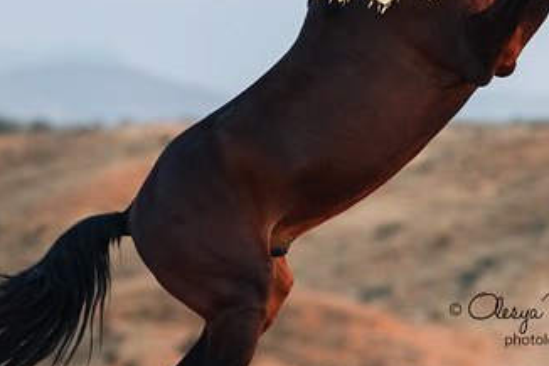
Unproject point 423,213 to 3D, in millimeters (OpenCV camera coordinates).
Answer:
(2328, 474, 56163)

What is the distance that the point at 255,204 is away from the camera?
643 inches

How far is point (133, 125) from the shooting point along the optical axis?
75669 mm

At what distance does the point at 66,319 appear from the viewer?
57.2ft

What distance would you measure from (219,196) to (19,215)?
41.9 metres

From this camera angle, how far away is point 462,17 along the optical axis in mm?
16127

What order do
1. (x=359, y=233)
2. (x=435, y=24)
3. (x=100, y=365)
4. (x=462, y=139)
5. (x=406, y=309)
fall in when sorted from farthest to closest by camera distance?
(x=462, y=139) → (x=359, y=233) → (x=406, y=309) → (x=100, y=365) → (x=435, y=24)

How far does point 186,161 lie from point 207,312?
711mm

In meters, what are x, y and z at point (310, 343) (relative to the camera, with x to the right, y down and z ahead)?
(0.38, 1.69, 38.08)

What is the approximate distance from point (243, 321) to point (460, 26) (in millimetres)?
1657

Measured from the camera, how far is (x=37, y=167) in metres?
67.2

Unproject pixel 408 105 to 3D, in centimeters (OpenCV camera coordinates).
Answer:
(60, -35, 1613)

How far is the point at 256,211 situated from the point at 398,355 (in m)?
21.7

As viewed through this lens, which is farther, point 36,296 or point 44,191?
point 44,191

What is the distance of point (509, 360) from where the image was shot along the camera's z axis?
39331mm

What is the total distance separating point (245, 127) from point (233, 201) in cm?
37

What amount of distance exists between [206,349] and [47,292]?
3.71 feet

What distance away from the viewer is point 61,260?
57.5 feet

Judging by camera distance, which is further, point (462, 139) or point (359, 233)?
point (462, 139)

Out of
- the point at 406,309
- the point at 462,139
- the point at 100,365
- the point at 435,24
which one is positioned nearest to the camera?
the point at 435,24

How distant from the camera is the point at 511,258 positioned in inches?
1897

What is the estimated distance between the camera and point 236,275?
16241mm

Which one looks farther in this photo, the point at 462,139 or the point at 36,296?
the point at 462,139
